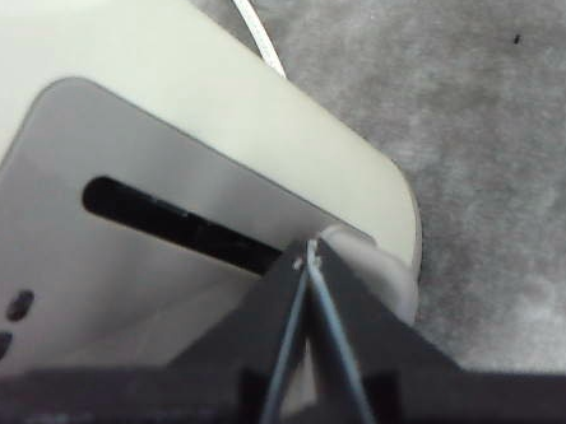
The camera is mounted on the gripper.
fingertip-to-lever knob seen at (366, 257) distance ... 3.0 centimetres
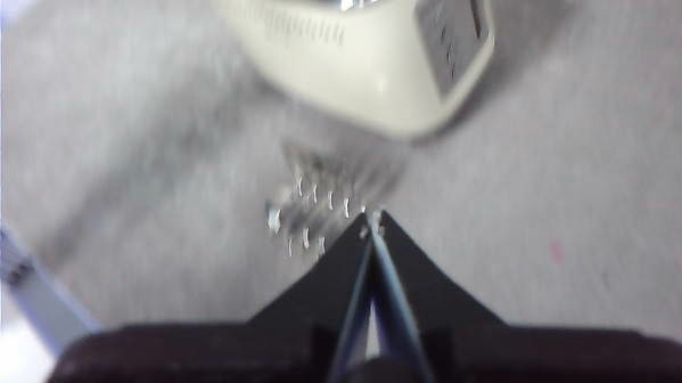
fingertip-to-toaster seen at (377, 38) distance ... 25.5 centimetres
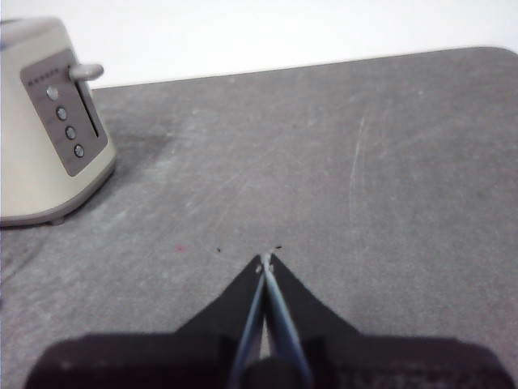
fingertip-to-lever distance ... 33.2 centimetres
